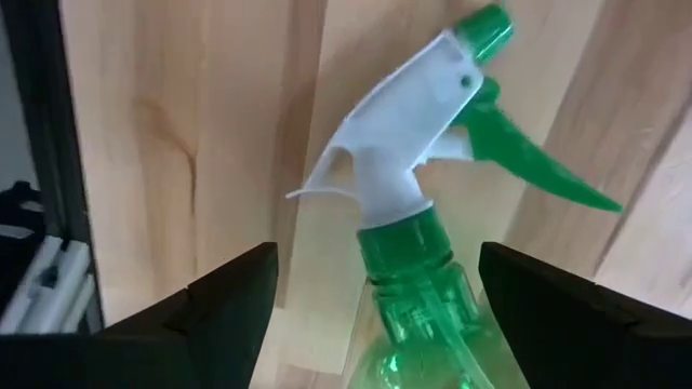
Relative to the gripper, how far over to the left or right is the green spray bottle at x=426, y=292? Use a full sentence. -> Measured left/right from the fingertips, the green spray bottle at x=426, y=292 sits 1.4 cm to the right.
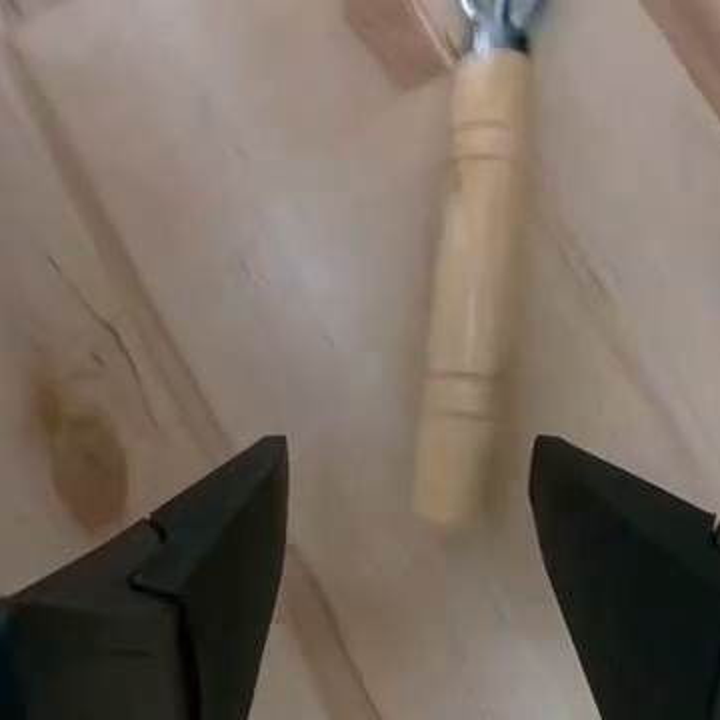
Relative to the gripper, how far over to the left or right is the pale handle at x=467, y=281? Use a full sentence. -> Measured left/right from the fingertips, the pale handle at x=467, y=281 sits 1.4 cm to the right.
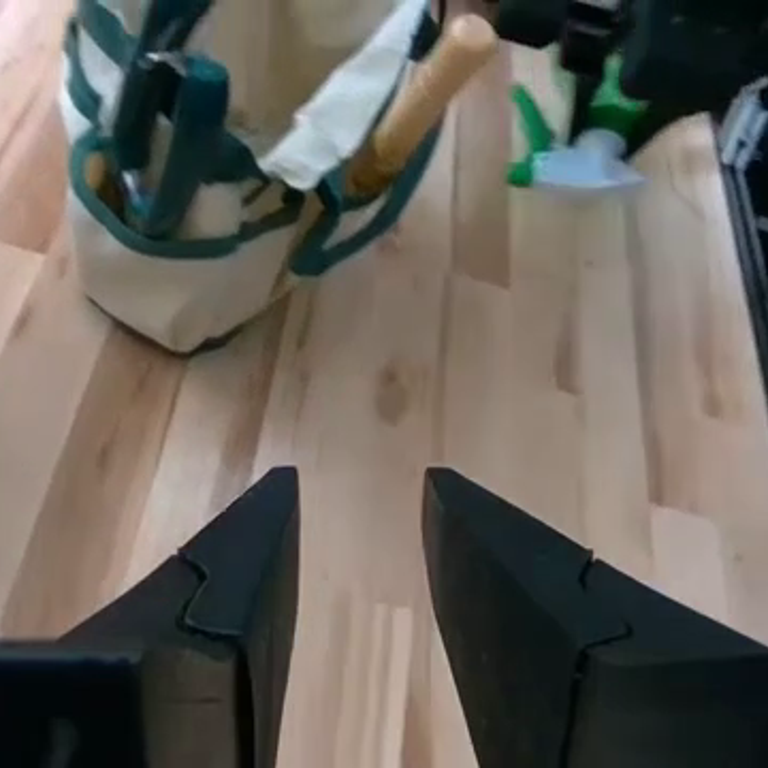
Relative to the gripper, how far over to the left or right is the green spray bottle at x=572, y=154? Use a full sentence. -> Measured left/right from the fingertips, the green spray bottle at x=572, y=154 sits 16.1 cm to the right.
